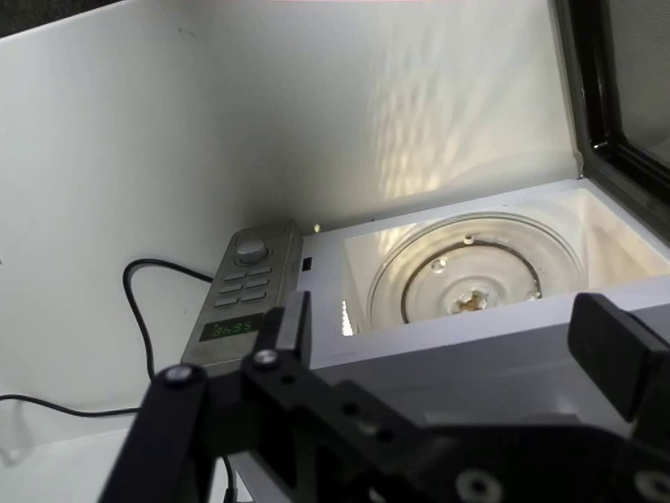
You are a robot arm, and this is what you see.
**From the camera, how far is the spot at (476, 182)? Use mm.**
573 mm

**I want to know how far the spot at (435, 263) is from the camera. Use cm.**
58.2 cm

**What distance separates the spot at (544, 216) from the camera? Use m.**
0.543 m

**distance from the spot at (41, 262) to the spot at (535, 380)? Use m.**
0.610 m

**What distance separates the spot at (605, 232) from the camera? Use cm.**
50.3 cm

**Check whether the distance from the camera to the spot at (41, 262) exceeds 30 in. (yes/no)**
No

